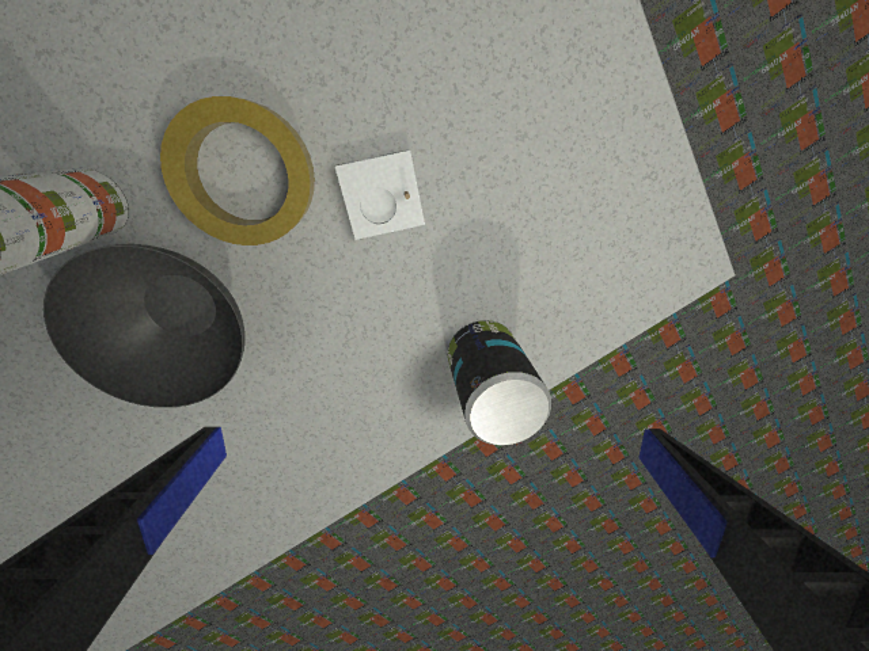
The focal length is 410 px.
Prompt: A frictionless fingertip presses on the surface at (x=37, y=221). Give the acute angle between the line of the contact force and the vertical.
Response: About 90 degrees.

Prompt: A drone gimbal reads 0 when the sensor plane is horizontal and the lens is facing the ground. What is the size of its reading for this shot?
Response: About 26 degrees.

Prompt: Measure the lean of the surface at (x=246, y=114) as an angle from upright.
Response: About 90 degrees.

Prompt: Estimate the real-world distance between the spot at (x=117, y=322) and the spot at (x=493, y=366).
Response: About 331 mm.

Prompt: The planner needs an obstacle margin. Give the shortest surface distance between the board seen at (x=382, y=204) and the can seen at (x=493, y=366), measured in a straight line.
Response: About 112 mm.

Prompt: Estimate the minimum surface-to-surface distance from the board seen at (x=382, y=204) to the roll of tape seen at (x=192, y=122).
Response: About 19 mm.

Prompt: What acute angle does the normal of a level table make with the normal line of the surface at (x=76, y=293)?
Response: About 61 degrees.

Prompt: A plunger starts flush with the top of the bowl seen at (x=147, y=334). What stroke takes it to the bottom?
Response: About 57 mm.

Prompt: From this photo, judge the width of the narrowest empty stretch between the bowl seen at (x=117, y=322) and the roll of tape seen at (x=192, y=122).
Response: About 24 mm.

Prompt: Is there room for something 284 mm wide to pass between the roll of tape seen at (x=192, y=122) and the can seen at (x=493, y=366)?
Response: Nope.

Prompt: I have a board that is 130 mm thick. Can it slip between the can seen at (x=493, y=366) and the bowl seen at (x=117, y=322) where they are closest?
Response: Yep.

